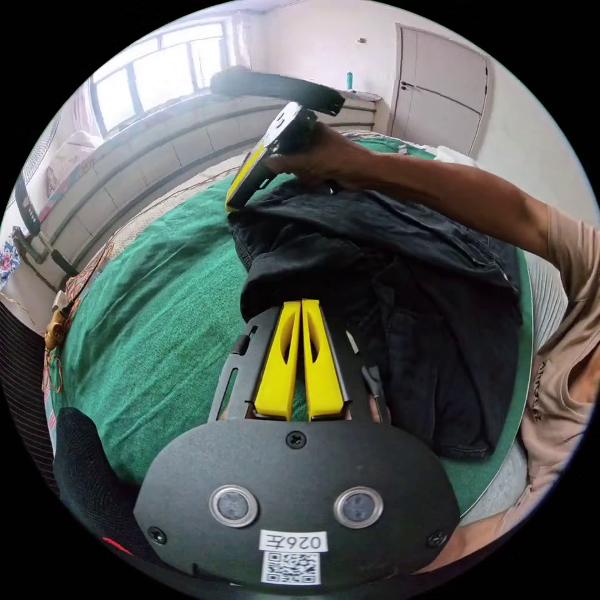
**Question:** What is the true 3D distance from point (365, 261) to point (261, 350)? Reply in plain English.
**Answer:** Estimated: 162 mm.

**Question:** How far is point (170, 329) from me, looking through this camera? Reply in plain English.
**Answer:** 182 mm or so.

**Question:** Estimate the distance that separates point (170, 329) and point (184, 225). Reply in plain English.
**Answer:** Roughly 195 mm.

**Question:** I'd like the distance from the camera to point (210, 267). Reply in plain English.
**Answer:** About 226 mm from the camera.

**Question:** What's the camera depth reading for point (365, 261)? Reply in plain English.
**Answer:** 194 mm or so.

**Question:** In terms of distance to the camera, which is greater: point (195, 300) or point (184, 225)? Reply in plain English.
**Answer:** Point (184, 225) is deeper.

